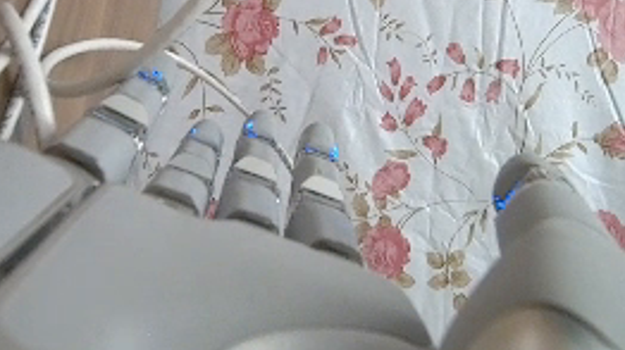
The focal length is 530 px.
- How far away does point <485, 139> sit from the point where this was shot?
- about 21.7 inches
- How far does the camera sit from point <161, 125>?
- about 19.7 inches
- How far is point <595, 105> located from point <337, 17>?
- about 11.1 inches
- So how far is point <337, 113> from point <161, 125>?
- about 6.8 inches
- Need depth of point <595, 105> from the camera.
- about 22.3 inches
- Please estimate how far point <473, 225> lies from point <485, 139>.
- about 3.2 inches
